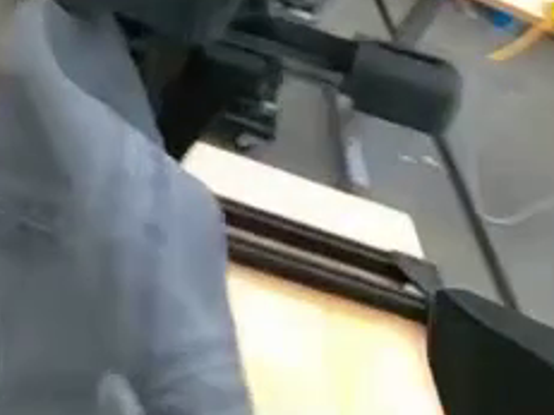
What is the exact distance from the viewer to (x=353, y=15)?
375.7 cm

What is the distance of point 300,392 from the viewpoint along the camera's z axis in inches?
26.89

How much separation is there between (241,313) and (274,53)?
490mm

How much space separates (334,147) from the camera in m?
2.91

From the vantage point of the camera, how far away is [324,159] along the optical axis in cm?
279.4

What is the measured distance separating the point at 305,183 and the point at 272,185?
0.164 feet

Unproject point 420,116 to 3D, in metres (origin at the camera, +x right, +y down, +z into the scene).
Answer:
(0.043, -0.028, 0.249)

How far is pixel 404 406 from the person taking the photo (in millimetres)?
733

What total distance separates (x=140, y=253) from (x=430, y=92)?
139 mm

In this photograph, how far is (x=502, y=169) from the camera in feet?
10.95

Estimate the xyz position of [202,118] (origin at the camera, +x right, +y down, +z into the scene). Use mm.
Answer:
(-27, -31, 265)

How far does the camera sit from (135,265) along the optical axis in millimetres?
133

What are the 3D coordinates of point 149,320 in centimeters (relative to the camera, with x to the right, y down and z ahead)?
(-2.2, 1.9, 13.0)

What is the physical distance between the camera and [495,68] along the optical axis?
4.24 meters

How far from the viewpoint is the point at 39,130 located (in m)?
0.15
